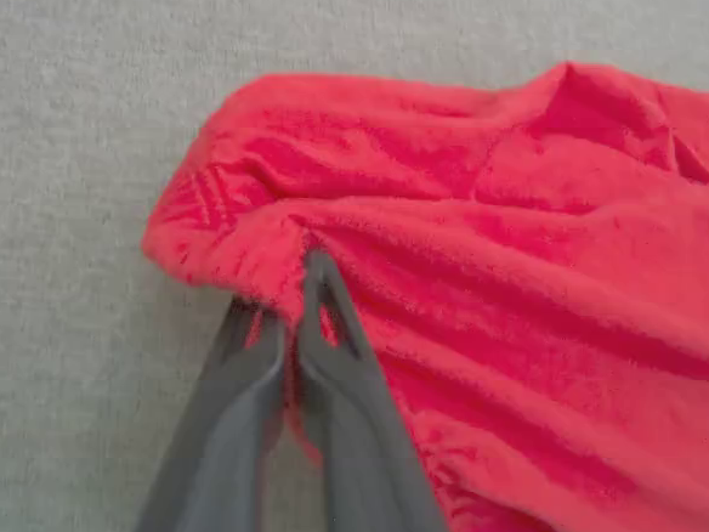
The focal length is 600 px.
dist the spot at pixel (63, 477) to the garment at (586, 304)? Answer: 15 cm
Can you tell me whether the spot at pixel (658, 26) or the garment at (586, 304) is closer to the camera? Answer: the garment at (586, 304)
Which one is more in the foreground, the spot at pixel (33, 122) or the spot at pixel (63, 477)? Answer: the spot at pixel (63, 477)
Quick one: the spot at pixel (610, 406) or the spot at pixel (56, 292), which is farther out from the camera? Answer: the spot at pixel (610, 406)
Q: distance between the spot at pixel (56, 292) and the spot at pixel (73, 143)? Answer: 5 cm
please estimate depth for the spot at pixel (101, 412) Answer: 16 cm
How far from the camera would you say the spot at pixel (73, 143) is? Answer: 18 cm
